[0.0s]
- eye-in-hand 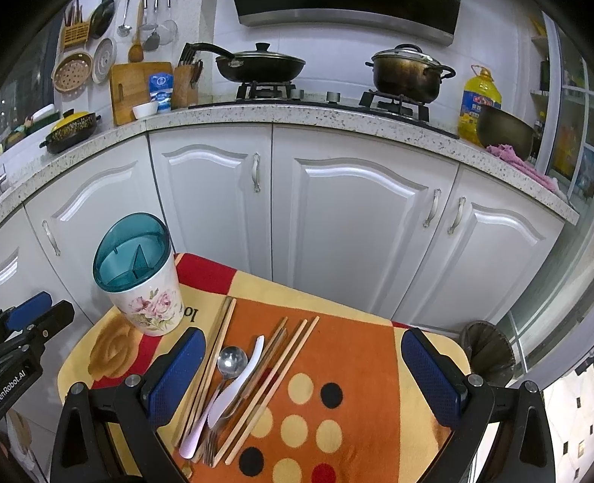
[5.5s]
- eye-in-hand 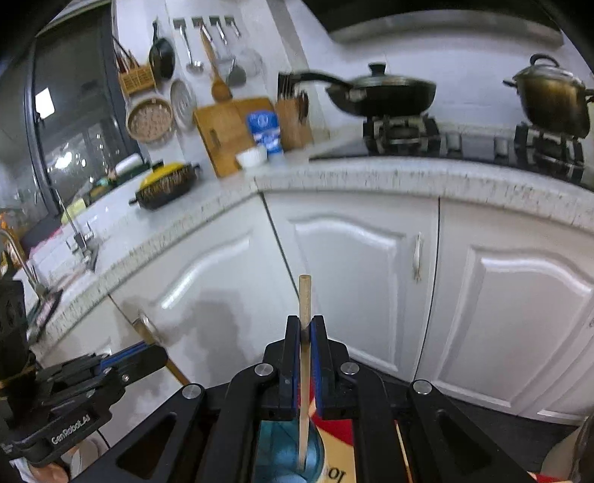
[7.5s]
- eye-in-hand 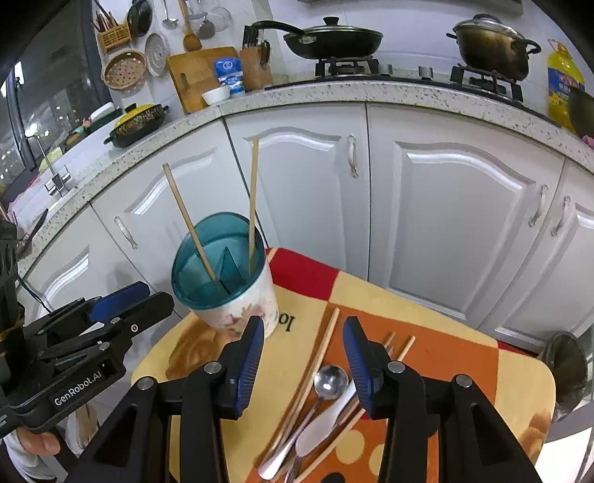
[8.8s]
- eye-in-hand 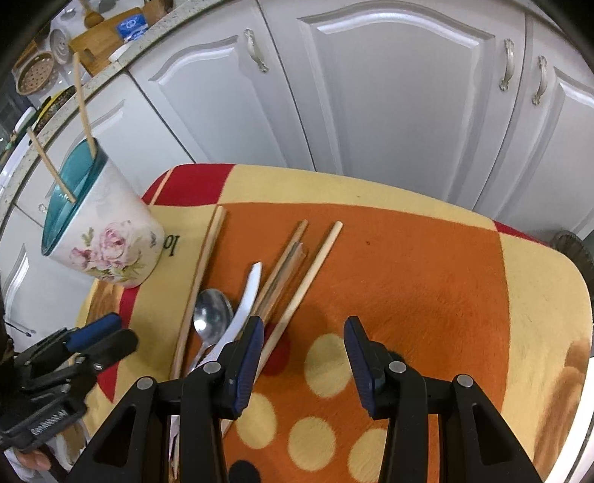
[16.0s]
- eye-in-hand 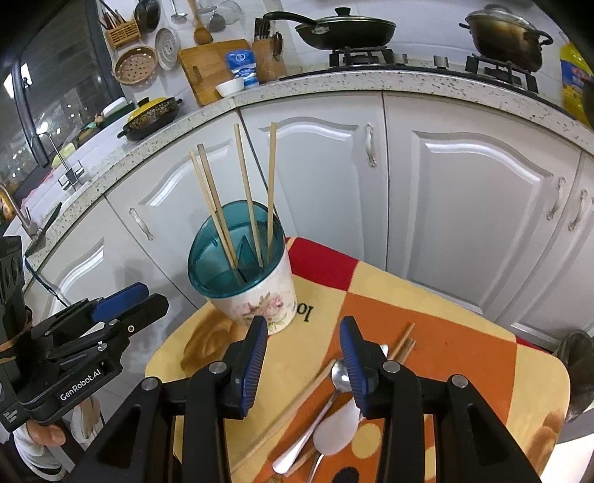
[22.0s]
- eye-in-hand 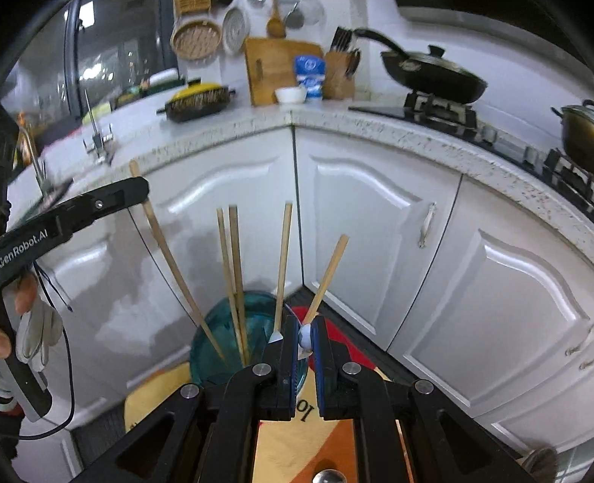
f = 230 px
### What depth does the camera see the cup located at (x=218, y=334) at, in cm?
Relative to the camera, the cup located at (x=218, y=334) sits at a depth of 23.1 cm.

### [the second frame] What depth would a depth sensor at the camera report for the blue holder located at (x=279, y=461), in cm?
From where the picture was taken, the blue holder located at (x=279, y=461) is about 16.6 cm away.

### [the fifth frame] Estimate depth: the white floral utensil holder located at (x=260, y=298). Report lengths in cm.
The picture puts the white floral utensil holder located at (x=260, y=298) at a depth of 23.3 cm.

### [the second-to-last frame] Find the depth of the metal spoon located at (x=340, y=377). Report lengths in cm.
The metal spoon located at (x=340, y=377) has a depth from the camera of 22.1 cm.

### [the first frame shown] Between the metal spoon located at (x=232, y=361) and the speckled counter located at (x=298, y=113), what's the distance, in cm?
The Euclidean distance from the metal spoon located at (x=232, y=361) to the speckled counter located at (x=298, y=113) measures 47.5 cm.

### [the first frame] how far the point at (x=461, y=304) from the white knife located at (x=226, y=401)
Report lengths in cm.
The real-world distance between the point at (x=461, y=304) and the white knife located at (x=226, y=401) is approximately 75.5 cm.

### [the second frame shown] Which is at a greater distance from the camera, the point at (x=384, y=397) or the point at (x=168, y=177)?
Looking at the point at (x=384, y=397) and the point at (x=168, y=177), the one further back is the point at (x=168, y=177).

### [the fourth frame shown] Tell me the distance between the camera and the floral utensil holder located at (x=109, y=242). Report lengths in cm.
The range from the camera to the floral utensil holder located at (x=109, y=242) is 15.8 cm.

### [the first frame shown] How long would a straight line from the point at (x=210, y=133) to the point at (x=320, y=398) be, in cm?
In the real scene, the point at (x=210, y=133) and the point at (x=320, y=398) are separated by 63.7 cm, point to point.

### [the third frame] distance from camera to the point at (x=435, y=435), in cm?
Relative to the camera, the point at (x=435, y=435) sits at a depth of 15.3 cm.

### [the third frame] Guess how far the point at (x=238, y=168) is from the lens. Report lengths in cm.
The estimated depth of the point at (x=238, y=168) from the camera is 76.6 cm.

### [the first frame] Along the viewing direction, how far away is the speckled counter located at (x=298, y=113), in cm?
From where the picture was taken, the speckled counter located at (x=298, y=113) is about 45.0 cm away.

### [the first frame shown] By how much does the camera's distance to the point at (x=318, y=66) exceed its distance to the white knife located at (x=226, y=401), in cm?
The point at (x=318, y=66) sits deeper in the scene than the white knife located at (x=226, y=401), by 62.9 cm.

